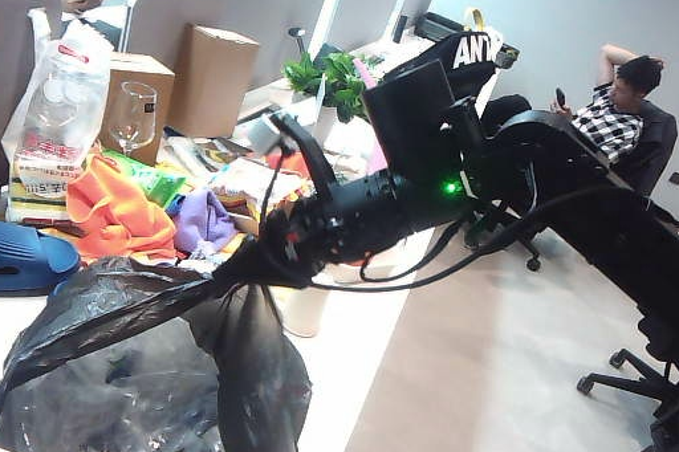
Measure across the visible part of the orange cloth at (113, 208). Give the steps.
Physical span ≈ 14.6 cm
Edges: (66, 208), (161, 208)
Span in the image = 161 - 66 = 95 px
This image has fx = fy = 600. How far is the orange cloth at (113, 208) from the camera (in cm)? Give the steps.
Distance = focal length * physical span / span in the image = 600 * 14.6 / 95 = 92.2 cm
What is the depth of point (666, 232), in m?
0.38
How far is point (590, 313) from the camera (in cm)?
310.7
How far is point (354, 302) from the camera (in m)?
1.12
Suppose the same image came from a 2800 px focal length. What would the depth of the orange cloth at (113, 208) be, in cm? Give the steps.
Distance = focal length * physical span / span in the image = 2800 * 14.6 / 95 = 430.3 cm
